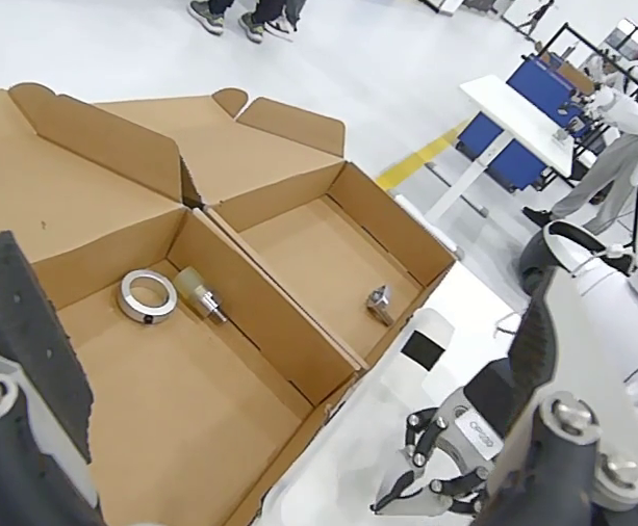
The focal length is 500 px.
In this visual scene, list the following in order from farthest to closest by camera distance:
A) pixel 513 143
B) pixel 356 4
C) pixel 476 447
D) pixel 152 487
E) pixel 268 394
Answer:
pixel 356 4, pixel 513 143, pixel 268 394, pixel 476 447, pixel 152 487

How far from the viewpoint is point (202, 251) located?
1.487 feet

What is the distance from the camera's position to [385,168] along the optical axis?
2682 mm

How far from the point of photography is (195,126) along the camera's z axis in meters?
0.668

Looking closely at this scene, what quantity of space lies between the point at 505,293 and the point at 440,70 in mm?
3067

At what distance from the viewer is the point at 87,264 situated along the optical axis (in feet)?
1.214

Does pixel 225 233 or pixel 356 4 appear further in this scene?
pixel 356 4

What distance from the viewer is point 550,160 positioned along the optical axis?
204.4 cm

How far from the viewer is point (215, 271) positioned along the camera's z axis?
0.456 m

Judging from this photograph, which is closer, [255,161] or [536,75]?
[255,161]

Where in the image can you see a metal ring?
(148, 294)

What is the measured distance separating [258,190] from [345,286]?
0.529ft

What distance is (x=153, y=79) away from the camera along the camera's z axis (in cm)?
197.7

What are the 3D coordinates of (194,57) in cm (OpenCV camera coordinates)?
(-59.0, -97.5, 229.0)

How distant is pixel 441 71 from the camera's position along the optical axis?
484.5 centimetres

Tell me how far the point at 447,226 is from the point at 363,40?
234.3 cm

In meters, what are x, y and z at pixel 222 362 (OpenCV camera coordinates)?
(-0.084, 0.086, 0.432)

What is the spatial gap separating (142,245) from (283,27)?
120.39 inches
